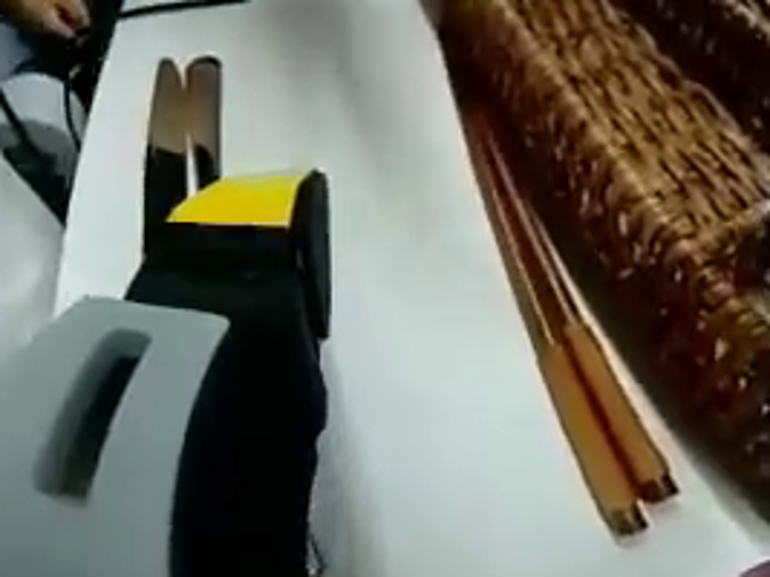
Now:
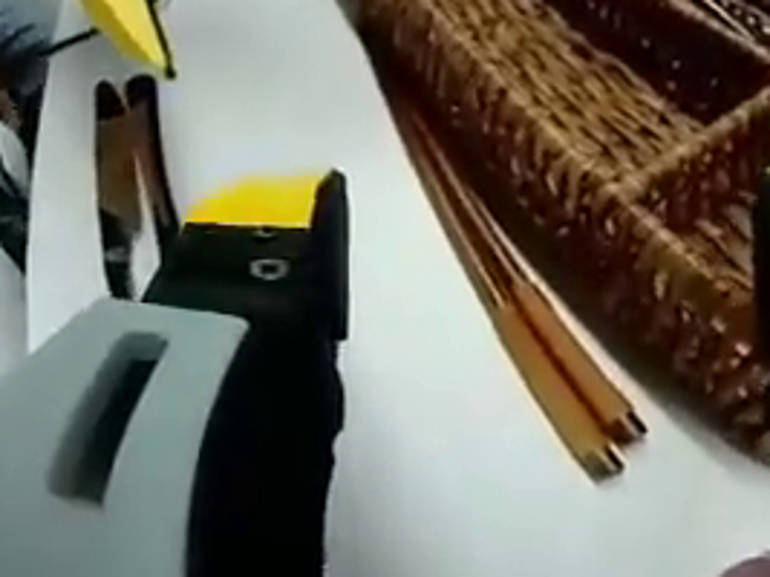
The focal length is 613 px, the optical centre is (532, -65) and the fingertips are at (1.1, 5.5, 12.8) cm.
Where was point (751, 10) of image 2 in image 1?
out of view
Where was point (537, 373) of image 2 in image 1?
[577, 421]
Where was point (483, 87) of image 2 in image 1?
[558, 107]
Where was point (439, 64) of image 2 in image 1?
[516, 78]
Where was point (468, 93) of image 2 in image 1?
[543, 112]
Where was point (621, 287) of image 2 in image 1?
[676, 339]
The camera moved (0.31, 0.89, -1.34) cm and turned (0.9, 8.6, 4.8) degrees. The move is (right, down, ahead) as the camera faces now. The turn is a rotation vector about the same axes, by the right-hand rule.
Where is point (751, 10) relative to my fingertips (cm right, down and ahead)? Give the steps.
Same point in image 1: out of view, so can't triangulate
Depth ≈ 29.0 cm
Right of the camera ≈ 10.9 cm
Down from the camera ≈ 3.7 cm
Offset = (right, down, depth) − fingertips = (10.9, 3.7, 29.0) − (1.1, 5.5, 12.8) = (9.8, -1.8, 16.2) cm
Would the fingertips close on that exact spot? no
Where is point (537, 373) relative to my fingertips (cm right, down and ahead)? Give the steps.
Same point in image 1: (577, 421)
Lens distortion: too large to triangulate
Depth ≈ 13.6 cm
Right of the camera ≈ 0.1 cm
Down from the camera ≈ 12.0 cm
Offset = (right, down, depth) − fingertips = (0.1, 12.0, 13.6) − (1.1, 5.5, 12.8) = (-1.0, 6.5, 0.8) cm
Would the fingertips close on that exact spot? no
